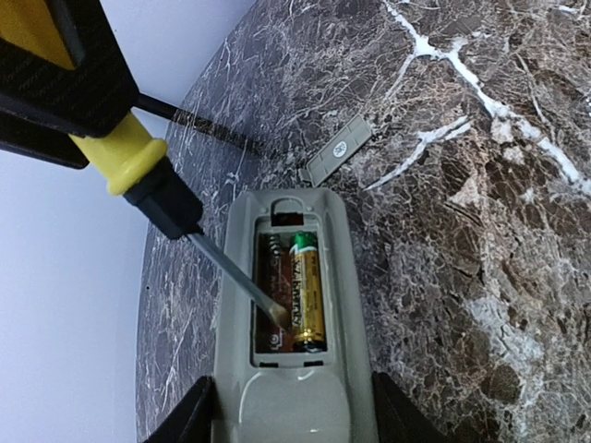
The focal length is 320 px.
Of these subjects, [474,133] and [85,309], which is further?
[85,309]

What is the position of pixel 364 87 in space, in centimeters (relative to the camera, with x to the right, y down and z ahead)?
(5.3, -9.4, 20.1)

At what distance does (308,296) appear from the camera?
0.10 m

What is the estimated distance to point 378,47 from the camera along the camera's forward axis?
0.649 ft

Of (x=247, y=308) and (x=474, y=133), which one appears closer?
(x=247, y=308)

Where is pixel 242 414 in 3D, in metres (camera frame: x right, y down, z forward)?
(-0.012, 0.052, 0.074)

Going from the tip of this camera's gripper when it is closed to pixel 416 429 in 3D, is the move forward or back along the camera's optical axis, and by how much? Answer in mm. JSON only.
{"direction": "back", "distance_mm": 34}

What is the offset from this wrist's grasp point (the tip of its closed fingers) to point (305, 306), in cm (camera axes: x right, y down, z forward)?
(0.3, -2.8, 0.4)

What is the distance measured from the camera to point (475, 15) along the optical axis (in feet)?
0.45

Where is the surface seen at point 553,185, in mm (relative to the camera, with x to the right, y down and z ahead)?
(107, -15, 96)

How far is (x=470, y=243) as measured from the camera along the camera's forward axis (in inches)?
4.81

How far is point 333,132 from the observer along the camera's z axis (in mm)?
215

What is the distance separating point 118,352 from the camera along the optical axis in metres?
0.51

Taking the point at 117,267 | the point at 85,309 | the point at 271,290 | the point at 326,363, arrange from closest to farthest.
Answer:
the point at 326,363, the point at 271,290, the point at 85,309, the point at 117,267

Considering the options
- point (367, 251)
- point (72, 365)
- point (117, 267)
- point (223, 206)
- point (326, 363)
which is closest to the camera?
point (326, 363)

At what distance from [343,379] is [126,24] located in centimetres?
77.7

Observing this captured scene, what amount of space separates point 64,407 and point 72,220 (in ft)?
1.21

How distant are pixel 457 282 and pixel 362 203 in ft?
0.24

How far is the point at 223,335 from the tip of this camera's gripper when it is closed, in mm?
29

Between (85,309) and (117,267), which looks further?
(117,267)

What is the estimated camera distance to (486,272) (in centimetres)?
11.3

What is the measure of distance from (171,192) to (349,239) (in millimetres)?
69

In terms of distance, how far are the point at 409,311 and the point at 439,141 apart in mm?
86

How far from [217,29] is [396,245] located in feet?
2.17

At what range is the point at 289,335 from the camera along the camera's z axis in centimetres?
9.3

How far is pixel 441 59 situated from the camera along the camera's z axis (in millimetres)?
153

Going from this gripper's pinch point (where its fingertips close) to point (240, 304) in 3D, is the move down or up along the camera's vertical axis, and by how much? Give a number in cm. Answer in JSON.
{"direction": "up", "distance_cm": 2.8}
